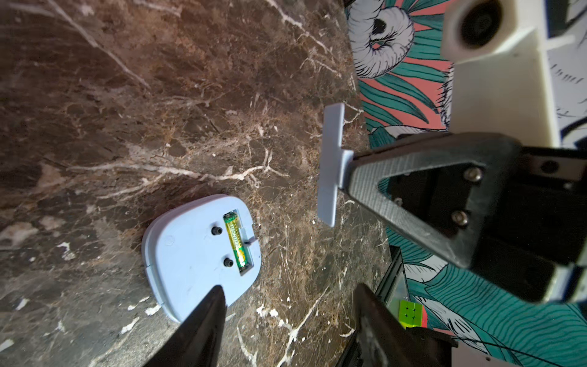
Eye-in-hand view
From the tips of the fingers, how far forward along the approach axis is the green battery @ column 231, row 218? 10 centimeters
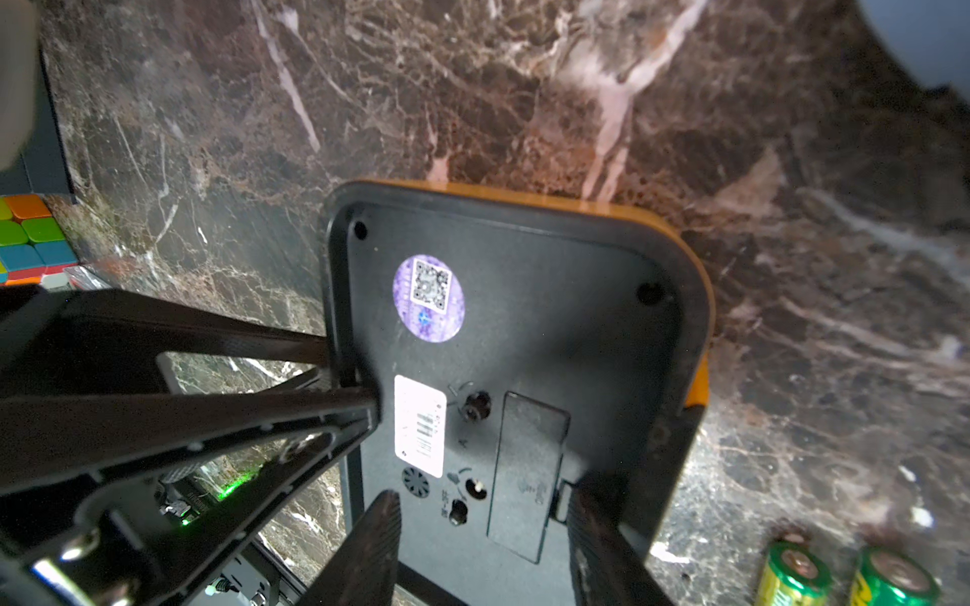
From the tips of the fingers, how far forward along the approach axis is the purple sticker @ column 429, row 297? 2 centimeters
